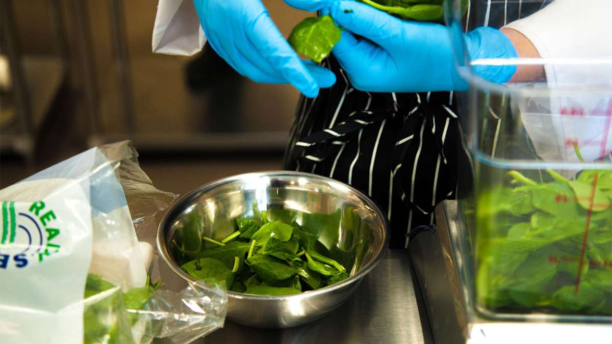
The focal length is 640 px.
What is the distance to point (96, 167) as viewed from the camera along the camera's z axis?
0.58m

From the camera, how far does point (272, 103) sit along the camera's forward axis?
2260mm

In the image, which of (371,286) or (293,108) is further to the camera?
(293,108)

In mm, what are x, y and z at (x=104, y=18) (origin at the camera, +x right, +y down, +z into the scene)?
(-730, -559, 2303)

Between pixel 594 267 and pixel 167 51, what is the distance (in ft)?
2.43

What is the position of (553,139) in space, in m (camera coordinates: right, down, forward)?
(0.22, -0.03, 0.57)

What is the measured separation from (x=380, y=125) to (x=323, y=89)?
12 cm

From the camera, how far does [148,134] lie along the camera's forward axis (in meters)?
2.19

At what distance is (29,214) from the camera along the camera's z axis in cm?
55

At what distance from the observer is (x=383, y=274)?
780mm

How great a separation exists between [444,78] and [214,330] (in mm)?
427

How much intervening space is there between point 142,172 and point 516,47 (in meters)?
0.47

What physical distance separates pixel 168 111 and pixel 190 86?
0.13 m

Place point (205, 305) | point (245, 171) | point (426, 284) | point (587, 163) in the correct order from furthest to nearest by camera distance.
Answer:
point (245, 171) → point (426, 284) → point (205, 305) → point (587, 163)

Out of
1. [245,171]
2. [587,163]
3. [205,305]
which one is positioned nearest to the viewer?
[587,163]

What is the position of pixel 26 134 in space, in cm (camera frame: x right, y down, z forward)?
(-93, -13, 212)

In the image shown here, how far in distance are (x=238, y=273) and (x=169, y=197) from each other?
0.38 ft

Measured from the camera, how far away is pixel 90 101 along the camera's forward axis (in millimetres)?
2096

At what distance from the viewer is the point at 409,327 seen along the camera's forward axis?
0.70 meters

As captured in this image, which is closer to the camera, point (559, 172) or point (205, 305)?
point (559, 172)

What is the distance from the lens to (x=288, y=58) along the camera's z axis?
0.71 meters

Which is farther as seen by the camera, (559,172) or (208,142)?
(208,142)

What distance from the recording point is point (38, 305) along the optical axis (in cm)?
55
